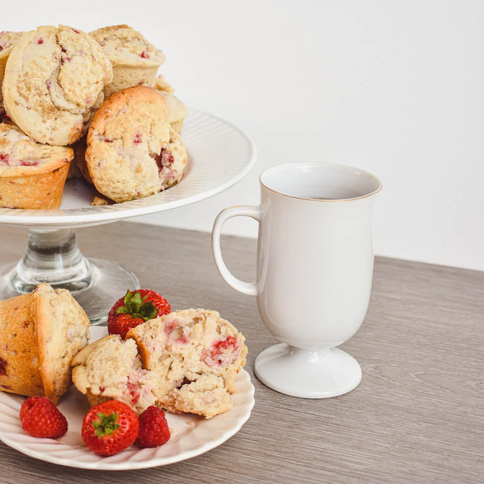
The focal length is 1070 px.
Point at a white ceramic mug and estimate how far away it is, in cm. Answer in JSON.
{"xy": [309, 271], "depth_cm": 61.8}
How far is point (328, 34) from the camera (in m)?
0.82
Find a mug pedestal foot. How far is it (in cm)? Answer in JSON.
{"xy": [307, 371], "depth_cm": 65.2}
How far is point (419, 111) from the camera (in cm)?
81.8
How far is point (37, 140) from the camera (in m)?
0.68
